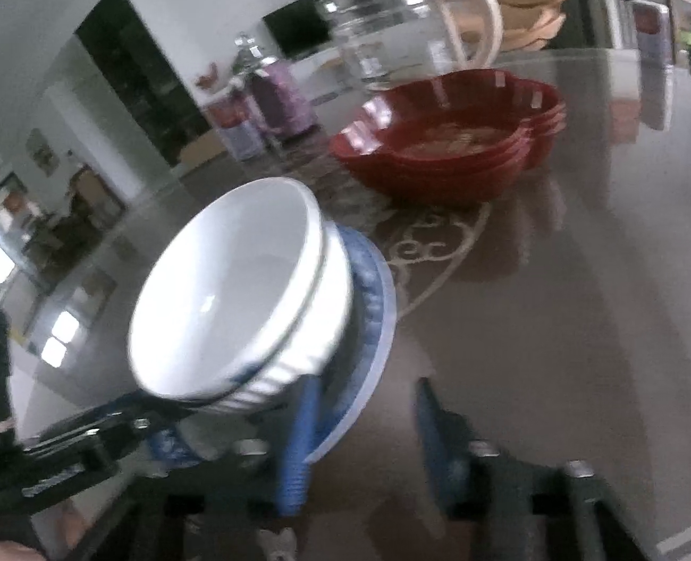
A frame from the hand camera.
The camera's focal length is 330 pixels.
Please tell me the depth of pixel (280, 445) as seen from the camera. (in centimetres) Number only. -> 8
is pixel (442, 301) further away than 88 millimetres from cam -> yes
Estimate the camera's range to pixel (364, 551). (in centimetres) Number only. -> 10
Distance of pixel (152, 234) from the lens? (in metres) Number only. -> 0.48
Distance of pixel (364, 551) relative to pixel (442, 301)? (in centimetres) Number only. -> 13
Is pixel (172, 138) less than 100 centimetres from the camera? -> no
